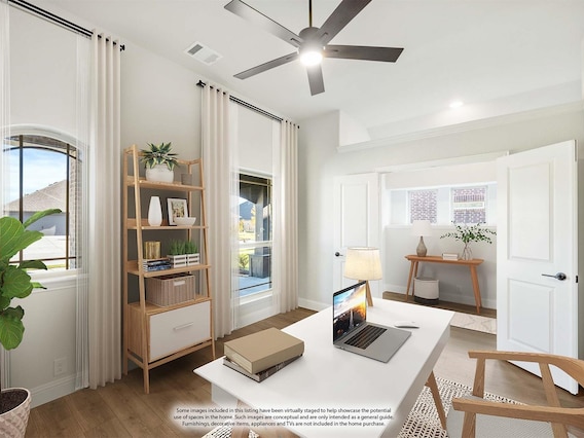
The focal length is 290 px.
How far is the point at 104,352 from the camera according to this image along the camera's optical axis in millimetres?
2187

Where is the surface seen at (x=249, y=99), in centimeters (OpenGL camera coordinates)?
(-55, 152, -361)

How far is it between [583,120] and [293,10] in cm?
264

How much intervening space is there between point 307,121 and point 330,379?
155 inches

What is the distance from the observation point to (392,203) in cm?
569

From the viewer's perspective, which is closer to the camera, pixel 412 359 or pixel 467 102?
pixel 412 359

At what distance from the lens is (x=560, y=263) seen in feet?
7.70

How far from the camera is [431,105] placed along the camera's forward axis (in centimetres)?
400

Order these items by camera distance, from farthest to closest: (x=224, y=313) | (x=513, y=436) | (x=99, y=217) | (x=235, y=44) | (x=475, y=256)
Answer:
1. (x=475, y=256)
2. (x=224, y=313)
3. (x=235, y=44)
4. (x=99, y=217)
5. (x=513, y=436)

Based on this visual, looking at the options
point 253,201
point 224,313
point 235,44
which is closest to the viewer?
point 235,44

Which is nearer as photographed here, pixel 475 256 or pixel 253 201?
pixel 253 201

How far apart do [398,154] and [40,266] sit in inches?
144

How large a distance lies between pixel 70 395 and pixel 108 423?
0.52 metres

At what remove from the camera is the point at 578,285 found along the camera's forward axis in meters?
2.43

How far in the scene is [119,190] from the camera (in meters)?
2.30

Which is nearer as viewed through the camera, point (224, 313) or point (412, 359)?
point (412, 359)

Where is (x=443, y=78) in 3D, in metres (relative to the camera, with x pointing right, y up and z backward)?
(1.70, 1.58, -3.27)

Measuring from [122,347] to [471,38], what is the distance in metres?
3.98

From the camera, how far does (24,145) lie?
198 cm

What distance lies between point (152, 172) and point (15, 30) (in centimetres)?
122

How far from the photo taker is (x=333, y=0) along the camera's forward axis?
6.70 feet

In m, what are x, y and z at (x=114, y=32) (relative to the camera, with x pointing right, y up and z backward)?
(-1.49, 1.56, -2.36)

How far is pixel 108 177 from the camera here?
7.29ft
